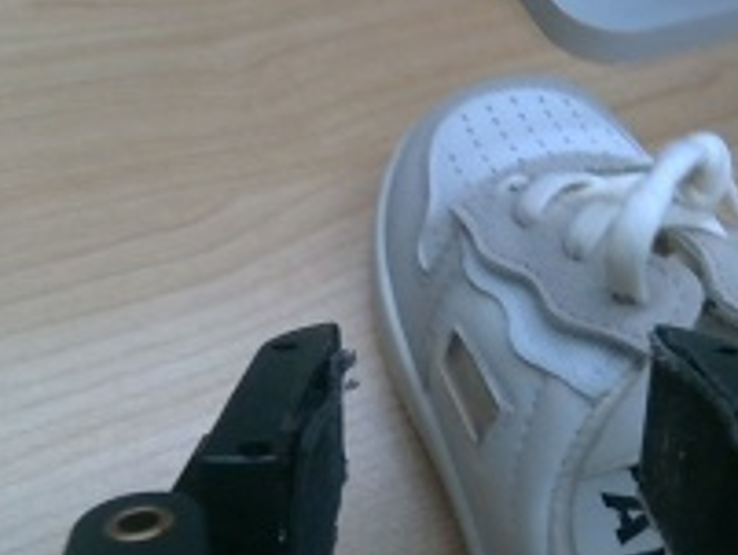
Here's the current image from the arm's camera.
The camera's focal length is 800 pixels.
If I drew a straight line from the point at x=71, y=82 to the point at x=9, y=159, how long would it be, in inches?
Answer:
1.2
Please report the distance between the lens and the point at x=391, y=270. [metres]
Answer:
0.179
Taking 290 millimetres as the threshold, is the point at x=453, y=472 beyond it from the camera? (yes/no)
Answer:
No
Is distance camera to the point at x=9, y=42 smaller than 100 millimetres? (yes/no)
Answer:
No
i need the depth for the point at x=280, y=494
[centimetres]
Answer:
7.5
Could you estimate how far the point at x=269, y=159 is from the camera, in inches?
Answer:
8.9
